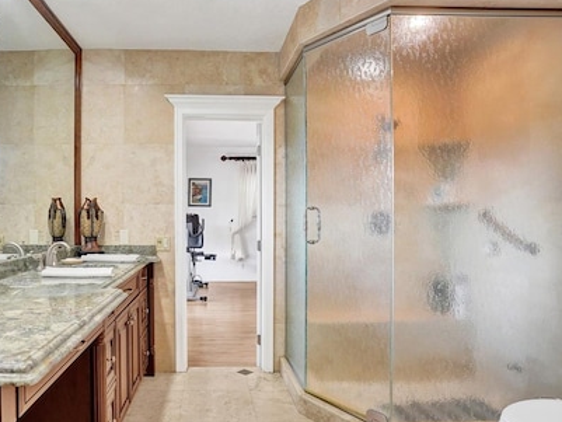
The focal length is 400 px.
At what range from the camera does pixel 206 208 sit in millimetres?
7238

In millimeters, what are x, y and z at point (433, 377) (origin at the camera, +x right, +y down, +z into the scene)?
(770, 868, 2227)

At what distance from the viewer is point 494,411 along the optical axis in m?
2.29

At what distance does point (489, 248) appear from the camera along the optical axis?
2.28 m

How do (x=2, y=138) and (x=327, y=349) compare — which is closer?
(x=2, y=138)

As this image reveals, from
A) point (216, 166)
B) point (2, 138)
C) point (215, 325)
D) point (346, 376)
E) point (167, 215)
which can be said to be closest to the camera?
point (2, 138)

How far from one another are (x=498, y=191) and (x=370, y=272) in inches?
30.2

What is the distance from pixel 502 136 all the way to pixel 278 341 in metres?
2.07

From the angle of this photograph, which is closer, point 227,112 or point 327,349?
point 327,349

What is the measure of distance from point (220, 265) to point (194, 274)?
82 centimetres

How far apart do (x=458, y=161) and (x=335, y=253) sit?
800 mm

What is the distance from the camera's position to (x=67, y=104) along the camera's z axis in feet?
9.06

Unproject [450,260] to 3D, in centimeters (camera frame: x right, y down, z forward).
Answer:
(86, 26, 224)

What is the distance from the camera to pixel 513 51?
2.28m

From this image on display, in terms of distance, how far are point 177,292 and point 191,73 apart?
1.75 meters

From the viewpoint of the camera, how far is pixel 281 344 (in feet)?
10.6

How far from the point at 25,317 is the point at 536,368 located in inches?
97.4

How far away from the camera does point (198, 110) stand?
10.1ft

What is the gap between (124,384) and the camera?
2.14 metres

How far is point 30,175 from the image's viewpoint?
229 centimetres

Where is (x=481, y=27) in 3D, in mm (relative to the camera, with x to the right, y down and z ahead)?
(1009, -949, 2253)

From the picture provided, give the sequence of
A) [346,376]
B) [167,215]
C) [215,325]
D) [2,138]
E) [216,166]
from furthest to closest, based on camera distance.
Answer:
[216,166] → [215,325] → [167,215] → [346,376] → [2,138]

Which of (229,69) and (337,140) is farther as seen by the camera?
(229,69)
